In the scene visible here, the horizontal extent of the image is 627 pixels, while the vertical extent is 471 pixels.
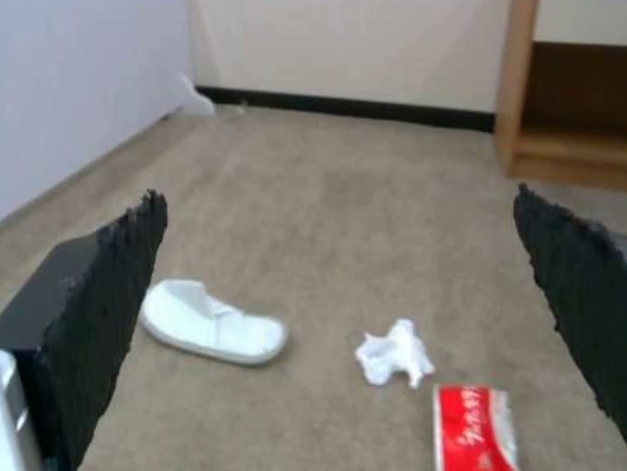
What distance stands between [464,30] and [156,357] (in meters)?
1.156

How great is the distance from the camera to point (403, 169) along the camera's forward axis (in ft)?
3.890

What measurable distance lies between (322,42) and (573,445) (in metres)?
1.179

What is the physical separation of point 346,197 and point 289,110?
0.602m

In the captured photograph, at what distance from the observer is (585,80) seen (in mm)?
1260

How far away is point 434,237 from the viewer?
0.922 meters

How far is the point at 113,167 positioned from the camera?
1.185 meters

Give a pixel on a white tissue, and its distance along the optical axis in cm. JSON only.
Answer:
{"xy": [393, 353], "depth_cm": 63.9}

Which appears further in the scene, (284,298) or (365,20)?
(365,20)

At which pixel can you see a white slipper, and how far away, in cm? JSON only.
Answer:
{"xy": [213, 325], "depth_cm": 68.3}

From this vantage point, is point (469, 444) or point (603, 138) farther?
point (603, 138)

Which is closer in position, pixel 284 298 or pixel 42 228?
pixel 284 298

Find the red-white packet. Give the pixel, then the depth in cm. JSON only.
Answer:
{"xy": [477, 434], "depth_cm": 52.8}

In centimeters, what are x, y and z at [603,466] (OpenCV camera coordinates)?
(35.2, 20.9, 53.2)

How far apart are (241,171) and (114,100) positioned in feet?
1.367

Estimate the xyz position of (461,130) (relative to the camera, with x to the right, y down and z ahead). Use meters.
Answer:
(0.489, -0.264, 1.416)

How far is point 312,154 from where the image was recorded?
1.256 meters

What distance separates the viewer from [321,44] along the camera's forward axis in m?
1.459

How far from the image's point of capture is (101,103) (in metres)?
1.175

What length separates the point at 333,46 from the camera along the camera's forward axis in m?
1.450
